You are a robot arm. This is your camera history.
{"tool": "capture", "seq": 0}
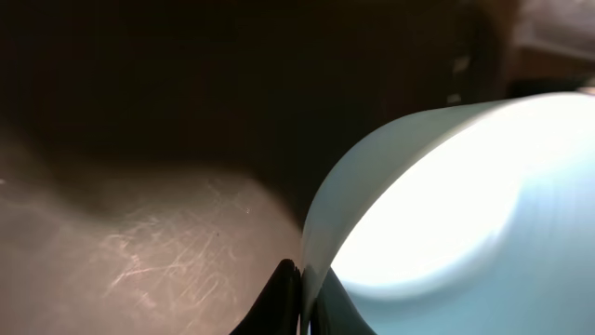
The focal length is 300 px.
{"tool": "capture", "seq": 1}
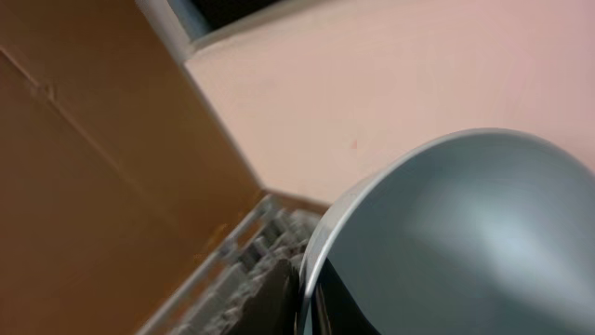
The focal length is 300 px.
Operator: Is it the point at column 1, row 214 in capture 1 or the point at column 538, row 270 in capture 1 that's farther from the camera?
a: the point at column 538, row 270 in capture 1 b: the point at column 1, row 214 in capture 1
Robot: b
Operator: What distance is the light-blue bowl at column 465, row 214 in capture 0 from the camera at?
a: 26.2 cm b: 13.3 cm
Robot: b
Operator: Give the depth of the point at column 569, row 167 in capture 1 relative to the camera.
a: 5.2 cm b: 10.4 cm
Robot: b
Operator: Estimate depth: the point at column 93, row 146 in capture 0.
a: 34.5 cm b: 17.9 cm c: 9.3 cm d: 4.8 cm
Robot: c
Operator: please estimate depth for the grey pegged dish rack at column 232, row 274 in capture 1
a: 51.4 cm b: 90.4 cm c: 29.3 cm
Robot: a
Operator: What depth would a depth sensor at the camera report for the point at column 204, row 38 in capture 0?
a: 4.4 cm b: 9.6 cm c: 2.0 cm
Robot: b
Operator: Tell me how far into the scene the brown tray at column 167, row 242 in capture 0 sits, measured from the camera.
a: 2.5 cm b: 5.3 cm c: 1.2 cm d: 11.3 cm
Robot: d
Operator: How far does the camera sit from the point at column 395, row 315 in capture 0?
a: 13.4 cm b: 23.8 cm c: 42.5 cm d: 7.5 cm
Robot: a
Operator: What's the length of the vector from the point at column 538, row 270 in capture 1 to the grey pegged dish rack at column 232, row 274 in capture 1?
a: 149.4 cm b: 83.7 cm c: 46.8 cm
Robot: c
